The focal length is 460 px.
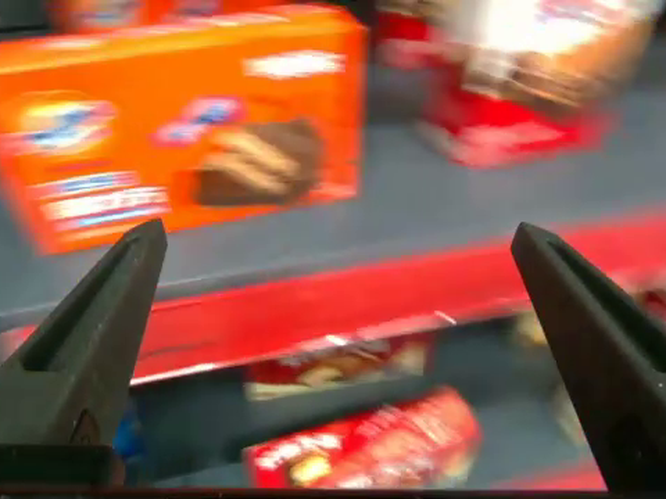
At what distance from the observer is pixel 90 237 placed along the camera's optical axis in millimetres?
246

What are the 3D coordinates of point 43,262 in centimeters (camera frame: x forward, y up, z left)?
(24.5, -0.7, 16.2)

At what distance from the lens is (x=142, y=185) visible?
23.5 cm

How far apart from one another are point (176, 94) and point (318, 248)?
0.343 ft

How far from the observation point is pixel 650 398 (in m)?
0.076

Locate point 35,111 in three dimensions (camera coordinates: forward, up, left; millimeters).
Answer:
(197, 62, 134)

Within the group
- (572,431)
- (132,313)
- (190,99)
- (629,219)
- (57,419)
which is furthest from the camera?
(572,431)

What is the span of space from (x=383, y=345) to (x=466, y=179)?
371mm

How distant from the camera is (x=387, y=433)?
0.490m

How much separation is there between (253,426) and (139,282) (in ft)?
1.832

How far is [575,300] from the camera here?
0.323ft

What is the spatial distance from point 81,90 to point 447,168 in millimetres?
217

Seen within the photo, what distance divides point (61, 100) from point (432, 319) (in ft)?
0.723

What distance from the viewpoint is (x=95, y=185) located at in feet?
0.744

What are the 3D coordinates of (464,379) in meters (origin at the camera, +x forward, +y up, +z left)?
(0.661, -0.186, -0.187)

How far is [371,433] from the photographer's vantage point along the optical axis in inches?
19.29

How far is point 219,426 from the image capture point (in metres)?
0.605

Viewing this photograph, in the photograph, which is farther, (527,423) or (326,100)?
(527,423)

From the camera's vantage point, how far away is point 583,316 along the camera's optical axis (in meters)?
0.095

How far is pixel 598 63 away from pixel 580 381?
0.829ft

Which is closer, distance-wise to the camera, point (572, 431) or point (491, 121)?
point (491, 121)

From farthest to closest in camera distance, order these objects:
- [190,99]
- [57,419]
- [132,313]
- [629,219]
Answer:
[629,219] → [190,99] → [132,313] → [57,419]

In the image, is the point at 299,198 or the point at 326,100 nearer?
the point at 326,100
